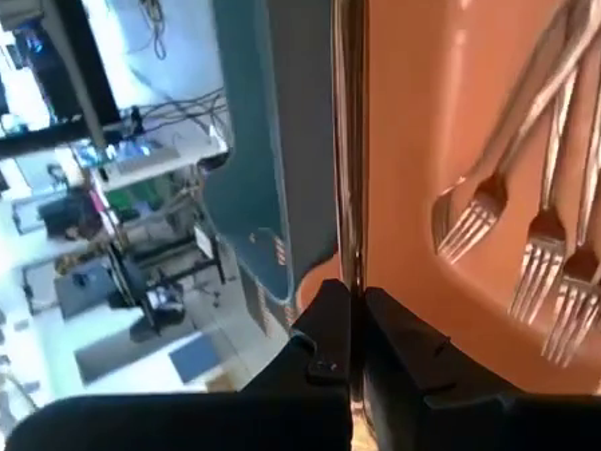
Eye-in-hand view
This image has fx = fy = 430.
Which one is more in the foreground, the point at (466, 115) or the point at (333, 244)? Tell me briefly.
The point at (466, 115), by the look of it.
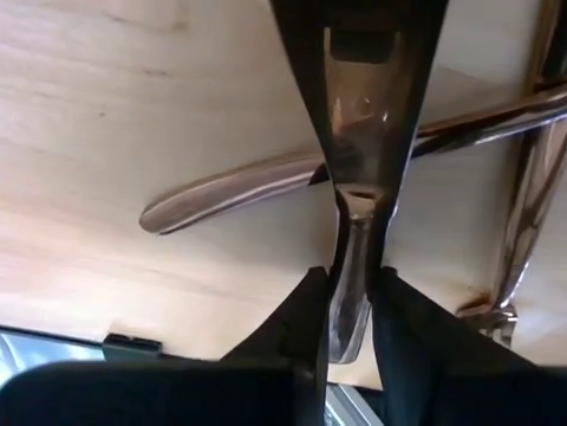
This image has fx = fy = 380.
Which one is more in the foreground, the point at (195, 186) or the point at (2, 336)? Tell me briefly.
The point at (195, 186), by the look of it.
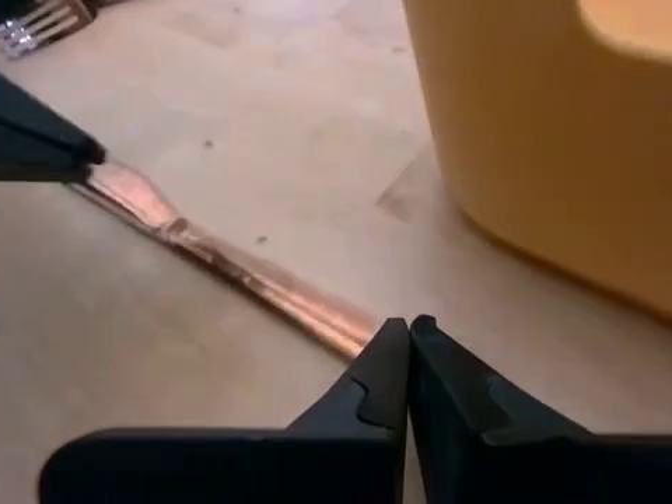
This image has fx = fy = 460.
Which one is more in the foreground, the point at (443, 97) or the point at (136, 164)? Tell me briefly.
The point at (443, 97), by the look of it.
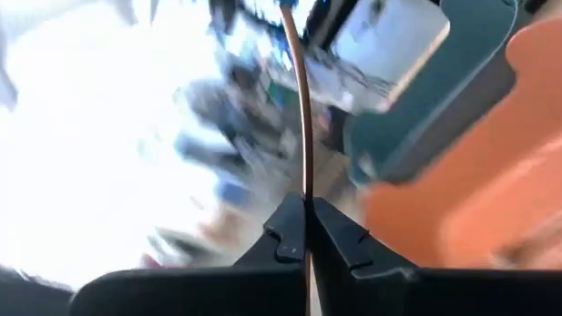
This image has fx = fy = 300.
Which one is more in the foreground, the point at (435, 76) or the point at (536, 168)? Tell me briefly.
The point at (536, 168), by the look of it.
